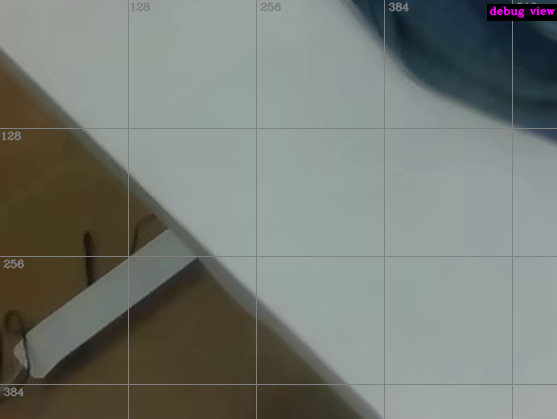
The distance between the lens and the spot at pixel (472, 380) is 46 cm.
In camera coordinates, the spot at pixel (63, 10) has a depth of 58 cm.
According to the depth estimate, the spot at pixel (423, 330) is 47 cm from the camera.
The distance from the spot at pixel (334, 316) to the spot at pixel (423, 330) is 4 cm.
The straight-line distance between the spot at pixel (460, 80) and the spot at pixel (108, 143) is 16 cm.
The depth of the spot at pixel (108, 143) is 53 cm.
